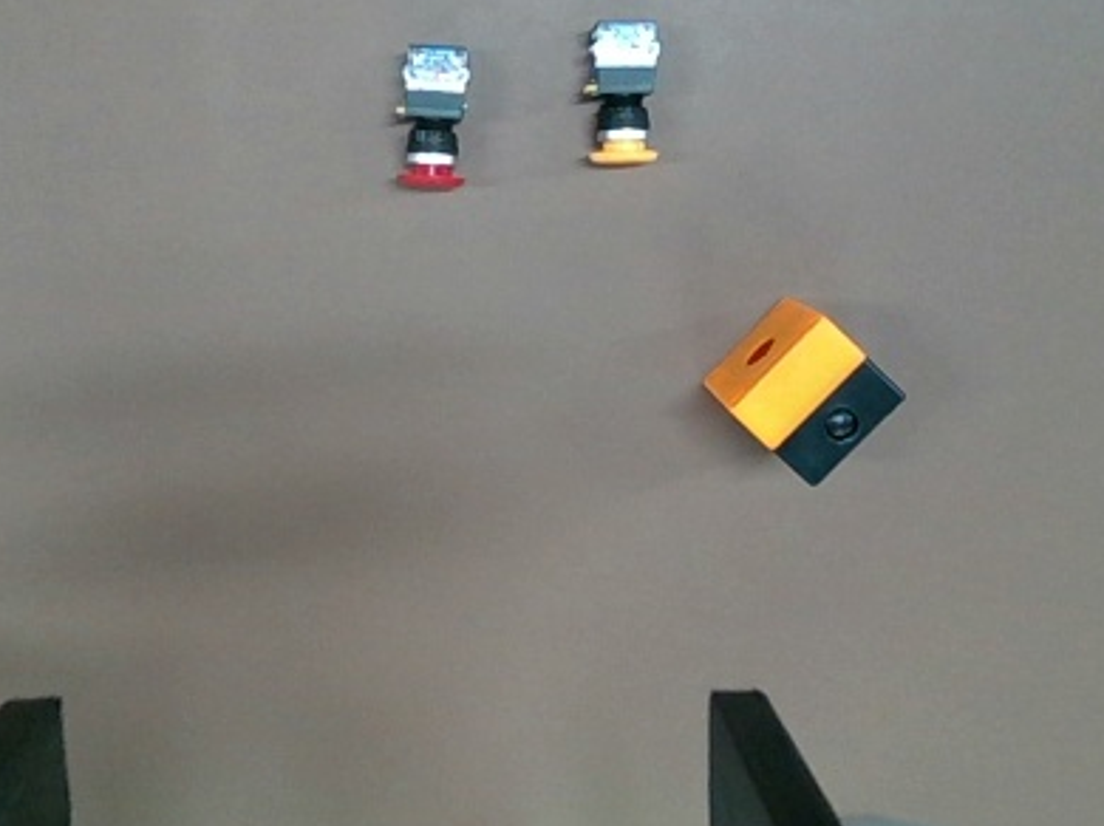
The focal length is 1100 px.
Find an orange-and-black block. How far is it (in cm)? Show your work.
Location: (796, 380)
Edges: (748, 333), (858, 443)
Size in the image = √((858 - 748)² + (443 - 333)²) = 156 px
Actual size ≈ 9.0 cm
Depth = focal length · actual size / size in the image = 1100 · 9.0 / 156 = 63.5 cm
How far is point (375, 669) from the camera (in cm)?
69.3
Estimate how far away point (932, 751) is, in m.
0.701
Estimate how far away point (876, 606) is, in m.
0.686
